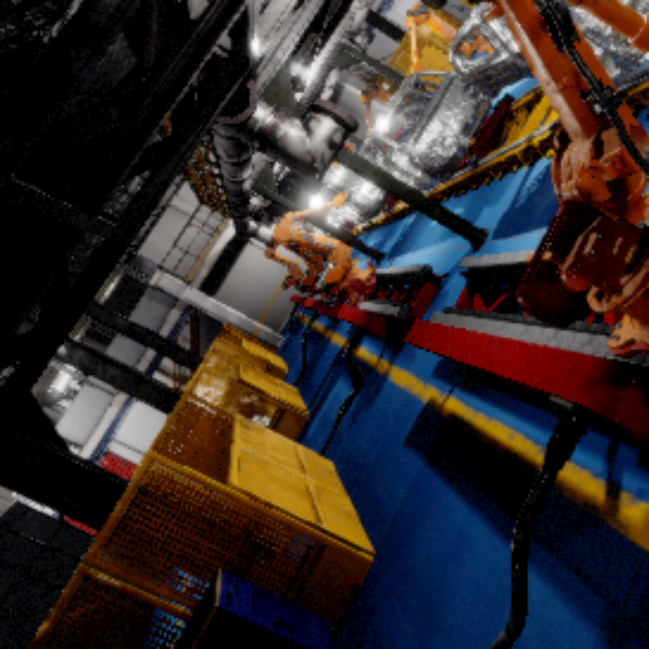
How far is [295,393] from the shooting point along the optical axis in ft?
61.4

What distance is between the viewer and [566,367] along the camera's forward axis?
4096 millimetres

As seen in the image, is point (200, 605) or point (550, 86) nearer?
point (550, 86)

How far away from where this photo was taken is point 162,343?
25.0 metres

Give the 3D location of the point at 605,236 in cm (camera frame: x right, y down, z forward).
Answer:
(125, -38, 321)

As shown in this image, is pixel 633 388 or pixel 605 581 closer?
pixel 633 388

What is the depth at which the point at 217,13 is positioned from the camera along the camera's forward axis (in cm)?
551

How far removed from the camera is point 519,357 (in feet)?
15.9

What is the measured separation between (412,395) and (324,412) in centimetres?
515

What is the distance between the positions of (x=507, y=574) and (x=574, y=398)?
1650 mm

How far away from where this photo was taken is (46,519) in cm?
2505

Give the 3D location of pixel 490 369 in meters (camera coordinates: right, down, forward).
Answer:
(1.16, 0.30, 5.25)

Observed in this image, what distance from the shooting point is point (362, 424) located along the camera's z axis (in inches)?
434

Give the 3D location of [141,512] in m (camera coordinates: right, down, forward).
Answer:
(-1.45, 1.51, 7.49)

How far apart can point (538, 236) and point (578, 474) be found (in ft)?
11.8

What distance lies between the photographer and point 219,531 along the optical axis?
7.56 metres

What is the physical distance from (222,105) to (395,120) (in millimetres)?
26471

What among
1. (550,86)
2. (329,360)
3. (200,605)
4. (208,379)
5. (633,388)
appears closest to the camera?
(550,86)

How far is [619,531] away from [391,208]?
15982 mm

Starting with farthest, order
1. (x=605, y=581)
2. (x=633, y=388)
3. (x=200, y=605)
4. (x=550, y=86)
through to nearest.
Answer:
(x=200, y=605) > (x=605, y=581) > (x=633, y=388) > (x=550, y=86)

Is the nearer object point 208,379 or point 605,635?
point 605,635

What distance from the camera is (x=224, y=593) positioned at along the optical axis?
7.04 meters

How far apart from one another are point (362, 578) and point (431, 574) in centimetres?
159
